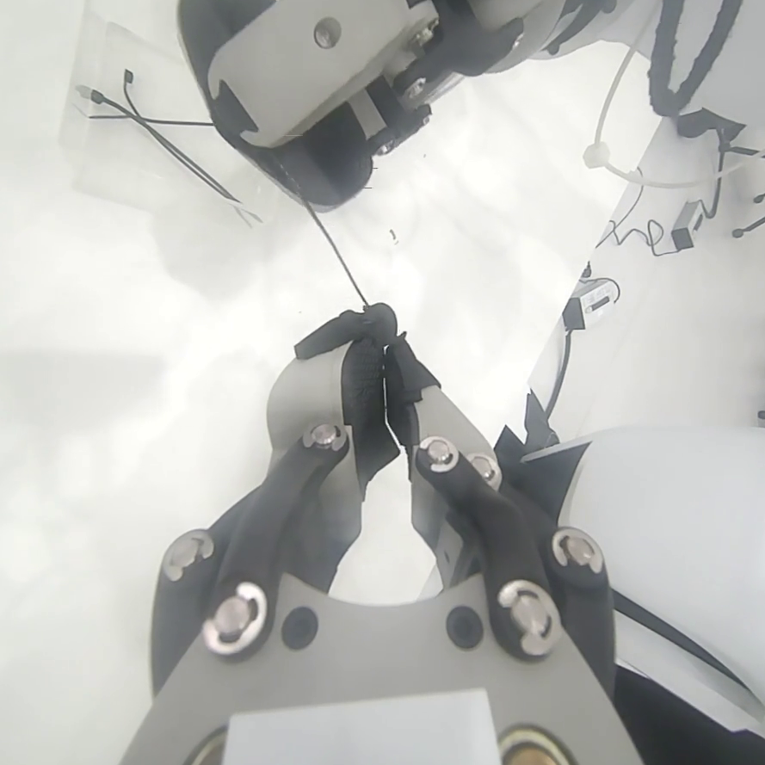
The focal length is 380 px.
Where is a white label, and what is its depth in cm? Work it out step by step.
Pixel: (426, 753)
Edge pixels: (225, 750), (497, 750)
Size in the image = 497 - 225 = 272 px
True size ≈ 3.4 cm
Depth = focal length · true size / size in the image = 380 · 3.4 / 272 = 4.8 cm
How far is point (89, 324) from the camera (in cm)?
20.3
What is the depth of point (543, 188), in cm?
40.5
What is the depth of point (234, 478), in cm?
24.4
